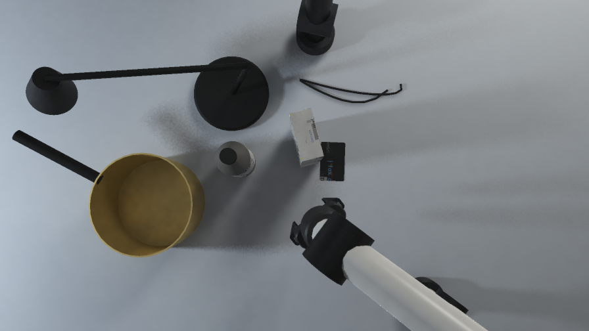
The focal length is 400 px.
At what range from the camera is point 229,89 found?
2.847ft

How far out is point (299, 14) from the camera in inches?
29.90

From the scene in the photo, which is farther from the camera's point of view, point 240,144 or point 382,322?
point 382,322

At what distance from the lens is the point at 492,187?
0.868m

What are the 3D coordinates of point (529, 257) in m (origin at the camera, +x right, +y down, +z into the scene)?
(0.510, 0.200, 0.858)

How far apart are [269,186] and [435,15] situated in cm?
53.7

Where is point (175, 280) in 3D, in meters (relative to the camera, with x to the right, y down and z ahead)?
(-0.260, 0.250, 0.860)

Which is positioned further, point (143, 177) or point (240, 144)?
point (143, 177)

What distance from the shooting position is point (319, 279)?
858 millimetres

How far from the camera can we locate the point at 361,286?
17.15 inches

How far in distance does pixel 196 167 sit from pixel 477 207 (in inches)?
24.60

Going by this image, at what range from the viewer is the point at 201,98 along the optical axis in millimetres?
867

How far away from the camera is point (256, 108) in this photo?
0.865 meters

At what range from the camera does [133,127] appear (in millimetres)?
882

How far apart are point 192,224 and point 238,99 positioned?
28.5 cm

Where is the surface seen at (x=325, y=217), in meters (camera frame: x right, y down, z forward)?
(0.043, 0.071, 0.544)

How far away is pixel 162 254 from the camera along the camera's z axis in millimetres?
864

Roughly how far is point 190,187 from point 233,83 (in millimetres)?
257

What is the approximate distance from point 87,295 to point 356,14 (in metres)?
0.860

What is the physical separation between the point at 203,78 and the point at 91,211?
0.356 meters

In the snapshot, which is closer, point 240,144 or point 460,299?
point 240,144
